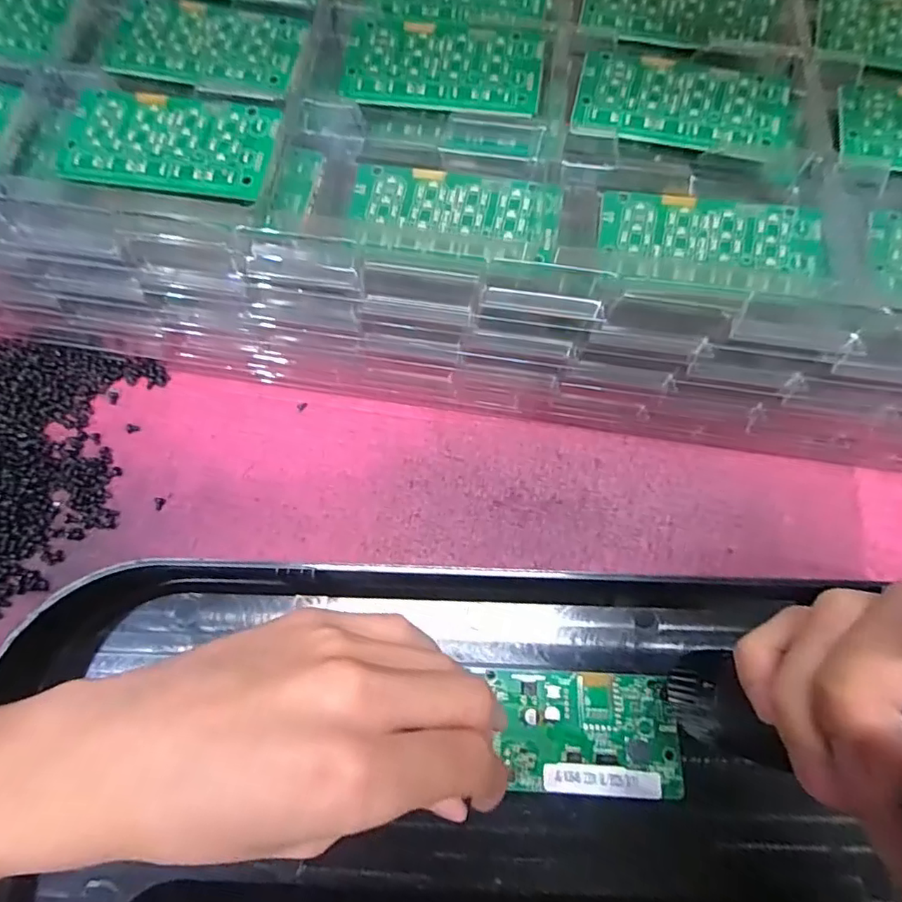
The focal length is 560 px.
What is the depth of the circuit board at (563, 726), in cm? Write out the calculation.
Edges: (469, 669), (682, 796)
Physical span ~ 10.8 cm
Apparent span = sqrt((682 - 469)**2 + (796 - 669)**2) = 248 px
Distance = focal length * physical span / apparent span = 560 * 10.8 / 248 = 24.4 cm
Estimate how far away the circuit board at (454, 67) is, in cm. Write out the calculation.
Edges: (342, 58), (541, 77)
Physical span ~ 9.6 cm
Apparent span = sqrt((541 - 342)**2 + (77 - 58)**2) = 200 px
Distance = focal length * physical span / apparent span = 560 * 9.6 / 200 = 26.9 cm
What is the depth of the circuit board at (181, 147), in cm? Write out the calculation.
Edges: (62, 130), (270, 157)
Physical span ~ 9.3 cm
Apparent span = sqrt((270 - 62)**2 + (157 - 130)**2) = 210 px
Distance = focal length * physical span / apparent span = 560 * 9.3 / 210 = 24.8 cm
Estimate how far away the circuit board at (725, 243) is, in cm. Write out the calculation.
Edges: (597, 234), (826, 256)
Physical span ~ 10.2 cm
Apparent span = sqrt((826 - 597)**2 + (256 - 234)**2) = 230 px
Distance = focal length * physical span / apparent span = 560 * 10.2 / 230 = 24.8 cm
